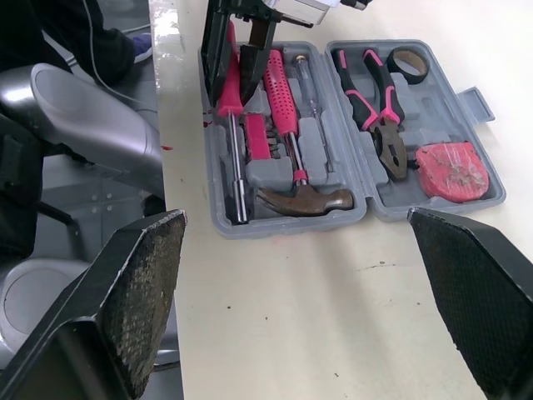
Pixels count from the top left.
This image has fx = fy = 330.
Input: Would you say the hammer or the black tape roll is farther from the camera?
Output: The black tape roll.
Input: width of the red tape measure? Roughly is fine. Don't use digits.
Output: Two inches.
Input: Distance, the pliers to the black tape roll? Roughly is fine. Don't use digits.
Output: Five inches.
